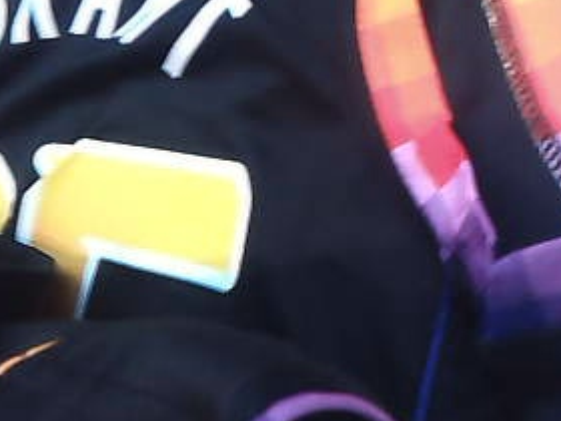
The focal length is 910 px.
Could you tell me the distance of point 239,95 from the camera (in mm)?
302

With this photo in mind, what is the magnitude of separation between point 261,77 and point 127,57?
63mm

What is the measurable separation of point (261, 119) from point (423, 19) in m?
0.06

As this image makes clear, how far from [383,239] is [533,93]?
6.2 centimetres

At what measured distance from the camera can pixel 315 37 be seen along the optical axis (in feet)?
0.95

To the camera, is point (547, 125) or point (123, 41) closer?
point (547, 125)

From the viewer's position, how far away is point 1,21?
0.39 meters

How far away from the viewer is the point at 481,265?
246mm

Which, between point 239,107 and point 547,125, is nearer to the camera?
point 547,125

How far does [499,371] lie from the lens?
25.3 cm

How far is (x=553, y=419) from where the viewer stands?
24.0 centimetres

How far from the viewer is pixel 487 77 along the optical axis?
250mm

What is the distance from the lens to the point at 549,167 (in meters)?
0.23

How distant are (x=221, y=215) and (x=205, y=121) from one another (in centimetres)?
3.6

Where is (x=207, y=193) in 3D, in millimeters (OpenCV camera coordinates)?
(-24, -6, 297)

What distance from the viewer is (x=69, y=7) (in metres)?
0.36

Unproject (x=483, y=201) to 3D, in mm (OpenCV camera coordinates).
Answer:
(55, -2, 243)

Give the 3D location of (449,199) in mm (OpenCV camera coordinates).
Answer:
(47, -3, 248)

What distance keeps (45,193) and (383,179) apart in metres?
0.15

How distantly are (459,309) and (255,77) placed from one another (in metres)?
0.10
